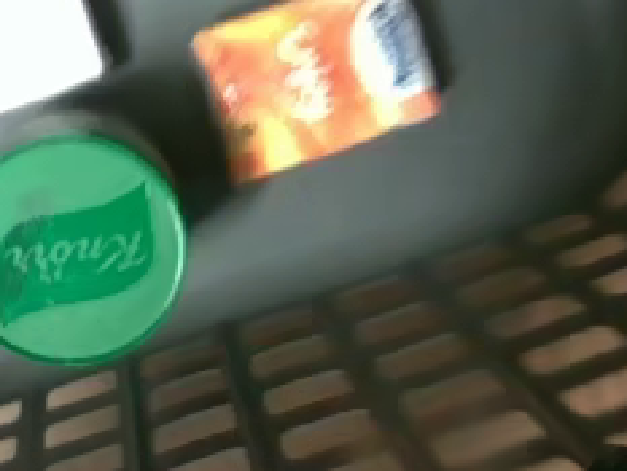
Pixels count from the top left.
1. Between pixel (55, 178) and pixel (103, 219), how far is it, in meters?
0.017m
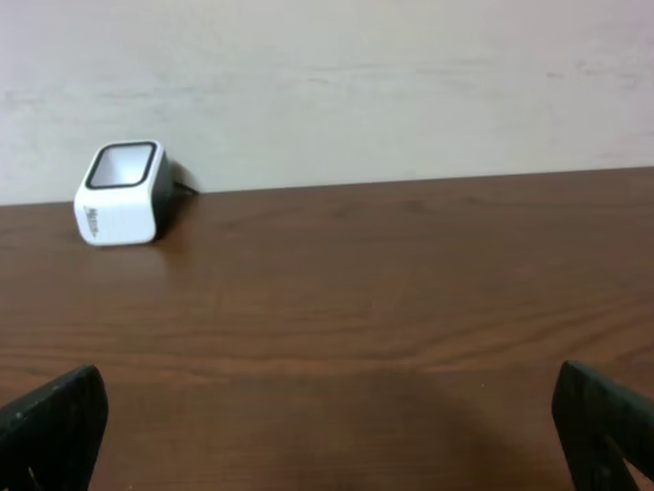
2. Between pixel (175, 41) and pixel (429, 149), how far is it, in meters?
0.336m
